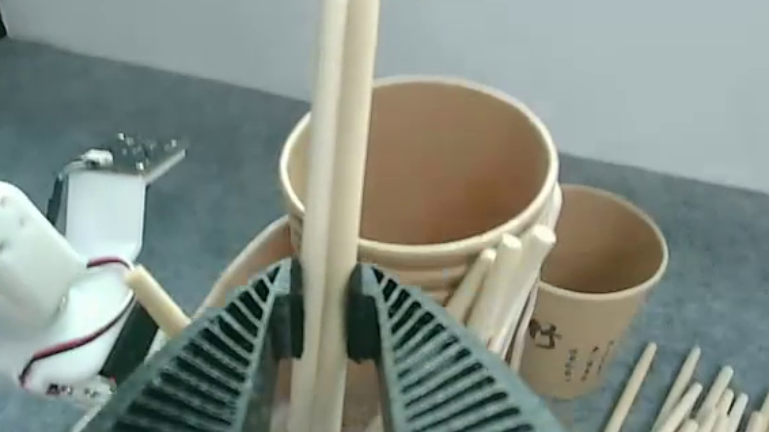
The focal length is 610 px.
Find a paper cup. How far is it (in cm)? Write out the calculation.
Pixel: (605, 264)
Opposite edges: (573, 397), (620, 198)
Apparent span = √((620 − 573)² + (397 − 198)²) = 204 px
True span ≈ 10.3 cm
Depth = focal length × true span / apparent span = 610 × 10.3 / 204 = 30.8 cm
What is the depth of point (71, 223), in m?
0.259
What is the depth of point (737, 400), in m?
0.302
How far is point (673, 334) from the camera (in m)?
0.335
